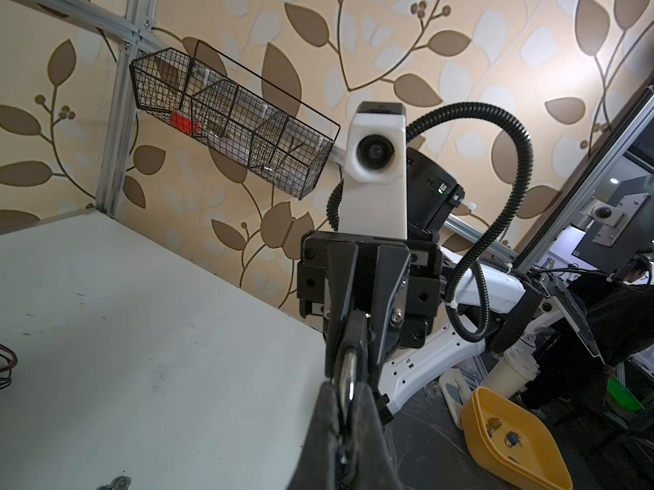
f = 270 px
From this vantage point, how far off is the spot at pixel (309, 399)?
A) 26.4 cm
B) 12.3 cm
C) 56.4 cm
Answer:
C
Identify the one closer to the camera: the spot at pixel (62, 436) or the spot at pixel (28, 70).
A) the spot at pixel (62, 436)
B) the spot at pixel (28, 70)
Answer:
A
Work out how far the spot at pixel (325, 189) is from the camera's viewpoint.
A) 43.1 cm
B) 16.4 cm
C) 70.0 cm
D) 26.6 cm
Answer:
C
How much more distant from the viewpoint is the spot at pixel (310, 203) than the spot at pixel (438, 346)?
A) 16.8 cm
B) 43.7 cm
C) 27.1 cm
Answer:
C
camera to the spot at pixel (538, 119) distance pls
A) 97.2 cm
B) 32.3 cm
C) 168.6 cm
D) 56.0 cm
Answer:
D
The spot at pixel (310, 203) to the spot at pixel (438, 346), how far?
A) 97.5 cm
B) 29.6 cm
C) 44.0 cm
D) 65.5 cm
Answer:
C
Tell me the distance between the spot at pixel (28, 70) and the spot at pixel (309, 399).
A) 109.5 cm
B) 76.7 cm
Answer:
B
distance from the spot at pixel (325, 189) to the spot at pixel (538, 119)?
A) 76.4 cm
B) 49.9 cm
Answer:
B
